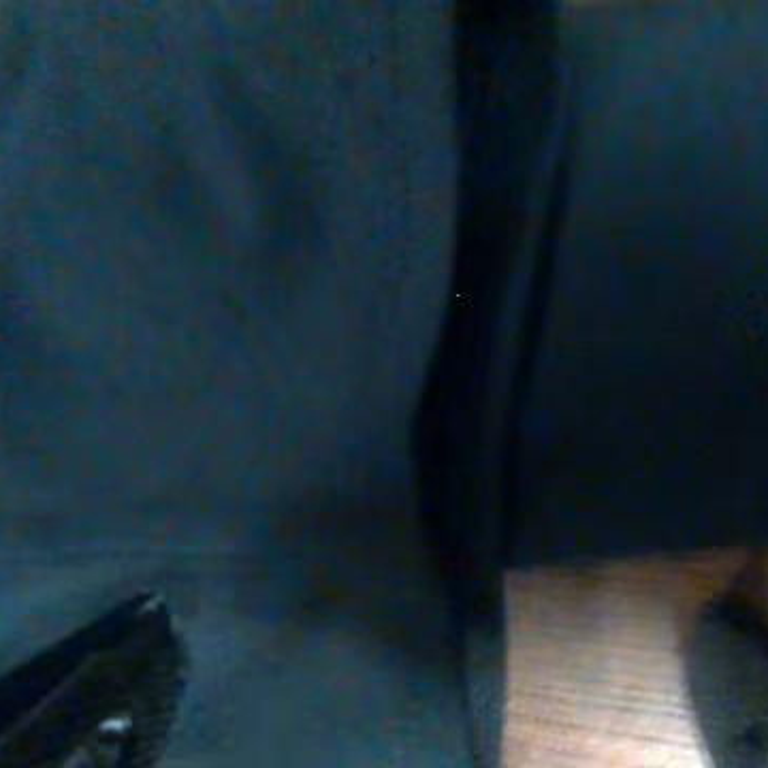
Q1. how much further forward from the fingertips to the black cloth at column 304, row 310
Give it in cm.
A1. Approx. 2.8 centimetres.

Q2. need to line the fingers up with the black cloth at column 304, row 310, which way, left or right?
A2. Left.

Q3. I'd like to know the vertical offset, gripper frame, from my fingers' line to the black cloth at column 304, row 310. Give it in cm.
A3. Up 3.7 centimetres.

